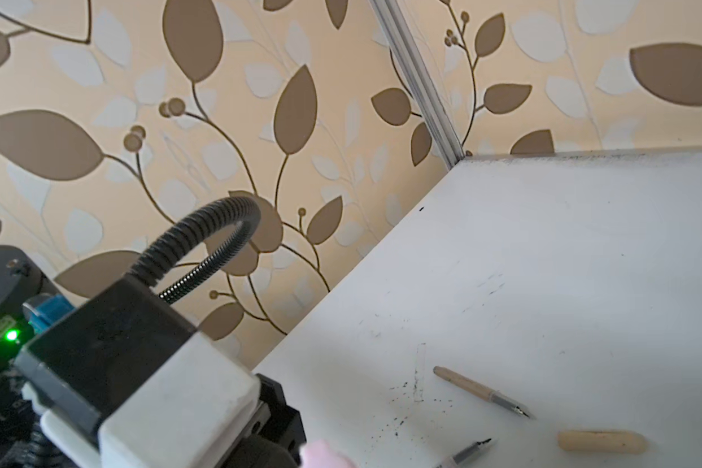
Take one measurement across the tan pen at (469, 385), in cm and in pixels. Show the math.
Real size: about 11.5 cm
Edges: (434, 368), (532, 416)
Size in the image = sqrt((532 - 434)^2 + (416 - 368)^2) = 109 px
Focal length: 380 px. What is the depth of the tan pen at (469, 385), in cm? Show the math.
Distance = focal length * real size / size in the image = 380 * 11.5 / 109 = 40.1 cm
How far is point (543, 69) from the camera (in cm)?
58.7
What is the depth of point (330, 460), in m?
0.070
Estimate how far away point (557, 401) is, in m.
0.357
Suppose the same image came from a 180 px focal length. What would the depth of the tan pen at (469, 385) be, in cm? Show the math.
Distance = focal length * real size / size in the image = 180 * 11.5 / 109 = 19.0 cm
